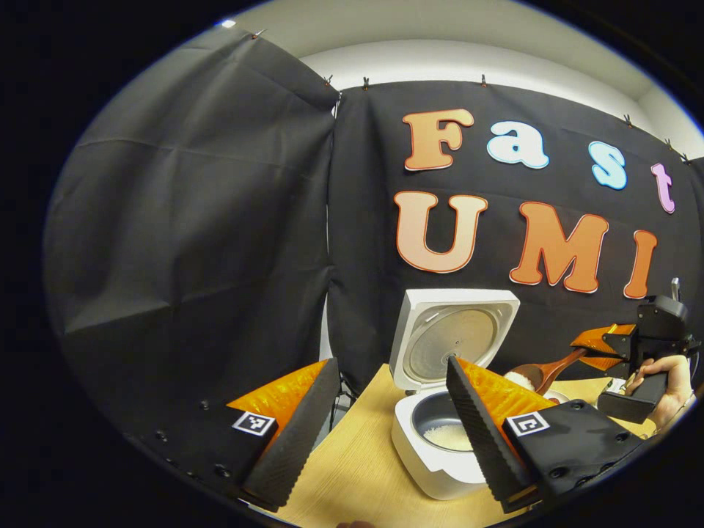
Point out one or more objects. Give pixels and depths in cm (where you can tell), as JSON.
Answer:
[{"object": "bench", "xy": [355, 469]}, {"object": "rice cooker", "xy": [446, 411], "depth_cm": 39.4}, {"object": "wooden spoon", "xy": [546, 370]}]

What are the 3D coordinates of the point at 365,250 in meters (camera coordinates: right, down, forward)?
(0.054, -0.062, 0.949)

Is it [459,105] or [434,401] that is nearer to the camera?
[434,401]

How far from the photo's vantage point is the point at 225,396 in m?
0.541

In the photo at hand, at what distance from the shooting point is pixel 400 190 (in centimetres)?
85.2

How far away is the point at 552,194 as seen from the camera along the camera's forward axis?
1.763 ft

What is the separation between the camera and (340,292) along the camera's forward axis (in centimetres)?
99.6

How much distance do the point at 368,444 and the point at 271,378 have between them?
1.496ft

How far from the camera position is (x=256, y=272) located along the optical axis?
2.196 ft

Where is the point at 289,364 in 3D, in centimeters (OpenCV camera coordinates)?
(-25.0, 42.0, 79.0)

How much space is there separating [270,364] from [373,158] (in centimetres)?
99.4

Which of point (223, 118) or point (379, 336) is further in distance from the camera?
point (379, 336)

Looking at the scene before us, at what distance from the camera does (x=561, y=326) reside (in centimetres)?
53.5

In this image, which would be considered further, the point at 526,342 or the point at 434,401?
the point at 526,342

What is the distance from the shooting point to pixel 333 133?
0.940 m

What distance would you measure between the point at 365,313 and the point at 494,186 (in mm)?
772

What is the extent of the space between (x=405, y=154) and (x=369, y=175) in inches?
7.04

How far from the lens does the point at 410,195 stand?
822 mm
